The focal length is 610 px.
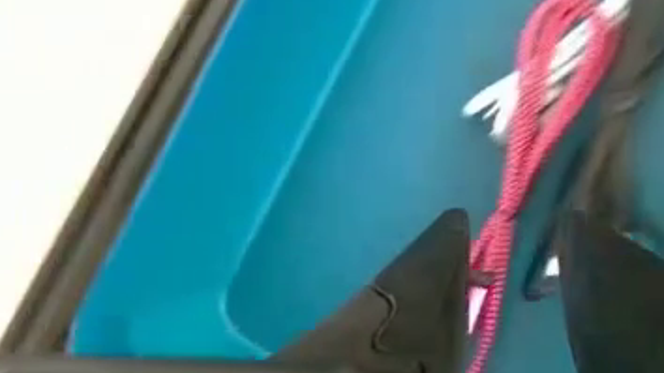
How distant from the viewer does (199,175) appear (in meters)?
0.224

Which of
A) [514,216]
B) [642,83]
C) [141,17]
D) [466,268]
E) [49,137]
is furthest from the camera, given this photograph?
[49,137]

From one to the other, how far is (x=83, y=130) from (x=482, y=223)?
195 mm

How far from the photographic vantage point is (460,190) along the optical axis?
228mm

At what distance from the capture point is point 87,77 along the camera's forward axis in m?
0.307

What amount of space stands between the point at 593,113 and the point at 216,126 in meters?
0.129

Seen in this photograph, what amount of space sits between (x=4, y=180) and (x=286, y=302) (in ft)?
0.555

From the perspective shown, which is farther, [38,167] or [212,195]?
[38,167]

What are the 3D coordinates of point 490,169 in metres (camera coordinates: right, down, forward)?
(0.060, -0.006, 0.224)

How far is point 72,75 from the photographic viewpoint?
1.023 ft

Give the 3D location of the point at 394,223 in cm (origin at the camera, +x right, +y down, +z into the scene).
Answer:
(2.5, 1.4, 23.8)

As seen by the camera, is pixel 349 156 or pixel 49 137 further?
pixel 49 137

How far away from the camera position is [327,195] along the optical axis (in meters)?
0.249

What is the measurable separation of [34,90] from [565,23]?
10.12 inches

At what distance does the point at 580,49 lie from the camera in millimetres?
191

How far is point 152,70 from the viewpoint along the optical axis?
0.289m

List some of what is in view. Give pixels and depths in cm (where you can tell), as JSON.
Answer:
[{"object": "red cord", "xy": [533, 128]}, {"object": "blue bin", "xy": [304, 72], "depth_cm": 24.1}]

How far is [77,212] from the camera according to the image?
306 mm
